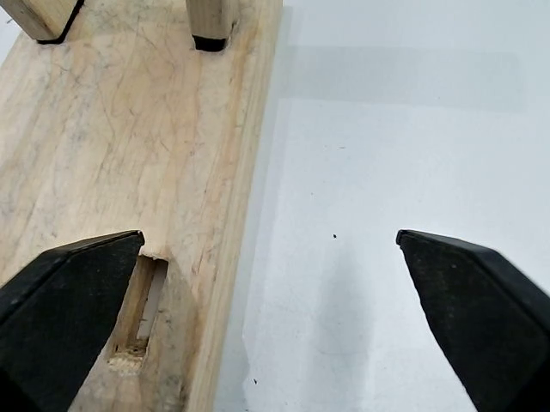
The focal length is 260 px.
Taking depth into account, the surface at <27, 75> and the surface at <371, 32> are 0.203 meters apart.
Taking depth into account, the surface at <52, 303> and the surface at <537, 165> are 0.207 meters apart.
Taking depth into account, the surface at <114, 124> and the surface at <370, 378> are 0.163 meters apart.
